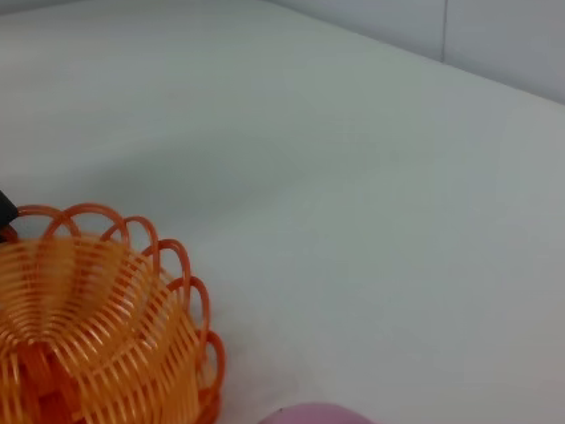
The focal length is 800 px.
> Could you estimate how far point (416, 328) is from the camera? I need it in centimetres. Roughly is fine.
35
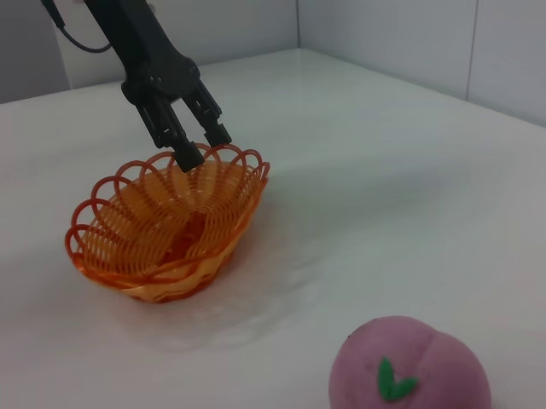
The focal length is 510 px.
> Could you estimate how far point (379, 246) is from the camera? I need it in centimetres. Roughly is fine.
37
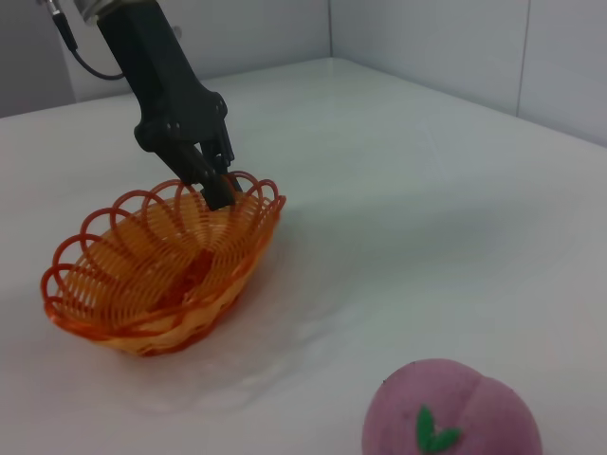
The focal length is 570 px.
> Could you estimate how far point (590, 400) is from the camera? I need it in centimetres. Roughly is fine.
27
